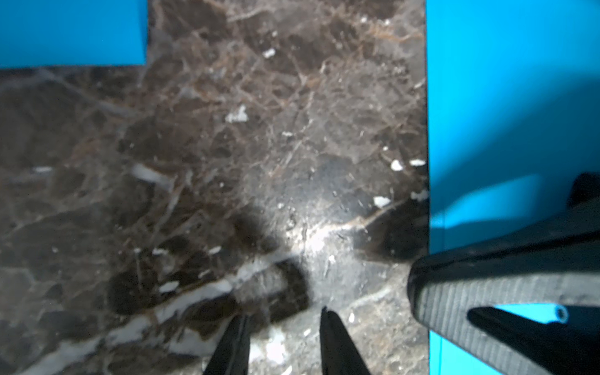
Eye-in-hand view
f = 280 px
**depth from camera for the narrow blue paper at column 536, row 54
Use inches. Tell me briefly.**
Looks like 4.3 in.

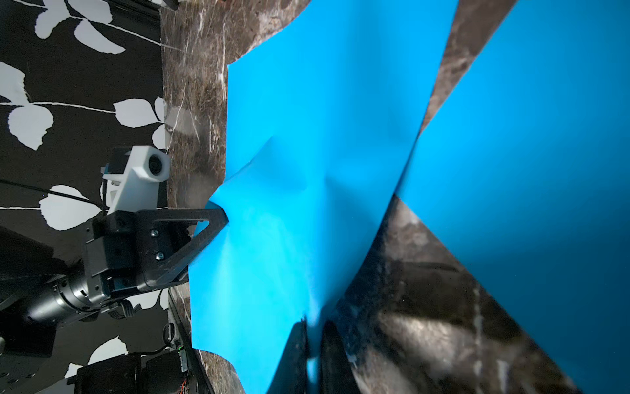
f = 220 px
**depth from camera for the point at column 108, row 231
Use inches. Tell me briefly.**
Looks like 6.8 in.

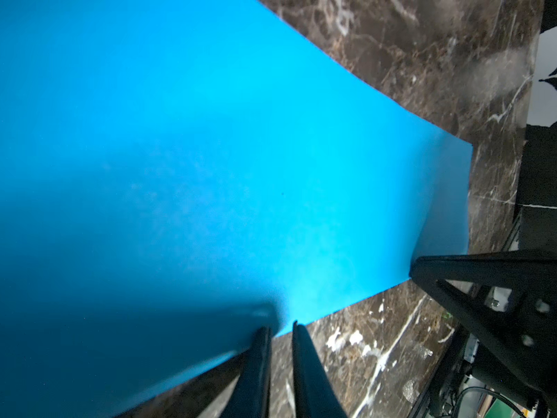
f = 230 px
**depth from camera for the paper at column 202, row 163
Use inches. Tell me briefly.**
Looks like 2.6 in.

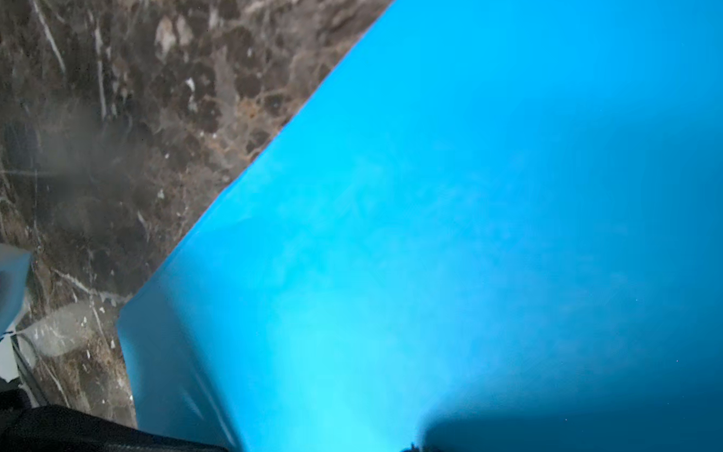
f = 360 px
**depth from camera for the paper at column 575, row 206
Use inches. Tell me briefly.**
Looks like 2.4 in.

